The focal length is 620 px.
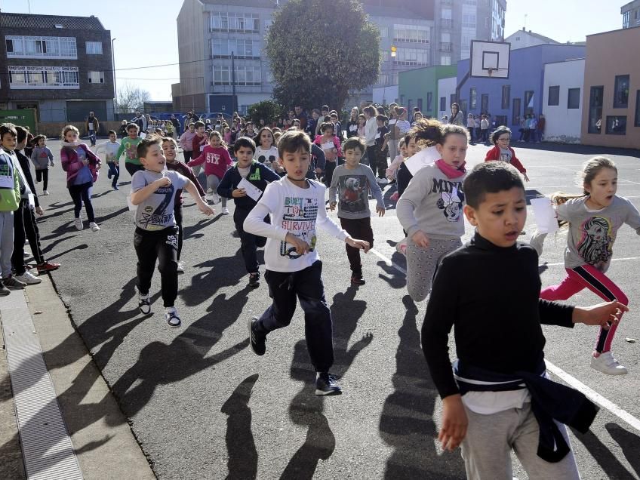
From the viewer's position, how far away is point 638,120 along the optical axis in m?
32.7

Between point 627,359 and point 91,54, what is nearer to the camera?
point 627,359

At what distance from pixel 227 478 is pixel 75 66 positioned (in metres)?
77.3

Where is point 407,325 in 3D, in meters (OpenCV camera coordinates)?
(0.85, 0.83, 6.07)

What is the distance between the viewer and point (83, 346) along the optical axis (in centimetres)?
558

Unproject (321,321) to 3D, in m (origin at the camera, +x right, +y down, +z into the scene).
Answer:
(0.01, 0.58, 4.46)

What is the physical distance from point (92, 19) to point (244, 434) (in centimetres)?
7925

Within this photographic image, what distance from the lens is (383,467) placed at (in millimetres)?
3570

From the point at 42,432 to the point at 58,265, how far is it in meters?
4.99

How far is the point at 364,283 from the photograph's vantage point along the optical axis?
7579 millimetres

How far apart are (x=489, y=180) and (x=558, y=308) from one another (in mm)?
665

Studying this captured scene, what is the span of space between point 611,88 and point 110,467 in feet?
122

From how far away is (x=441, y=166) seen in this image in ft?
16.9

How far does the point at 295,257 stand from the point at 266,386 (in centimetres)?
100

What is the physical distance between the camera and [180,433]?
13.1 ft

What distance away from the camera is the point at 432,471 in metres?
3.52

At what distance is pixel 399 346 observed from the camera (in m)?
5.50

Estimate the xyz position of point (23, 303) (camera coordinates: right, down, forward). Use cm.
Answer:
(-331, 70, 688)

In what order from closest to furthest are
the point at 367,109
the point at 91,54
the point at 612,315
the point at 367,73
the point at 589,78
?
the point at 612,315, the point at 367,109, the point at 589,78, the point at 367,73, the point at 91,54

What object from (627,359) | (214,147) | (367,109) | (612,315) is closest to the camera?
(612,315)

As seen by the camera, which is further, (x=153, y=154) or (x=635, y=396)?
(x=153, y=154)

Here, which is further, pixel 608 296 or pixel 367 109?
pixel 367 109

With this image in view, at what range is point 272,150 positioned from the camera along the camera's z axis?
11.3 m
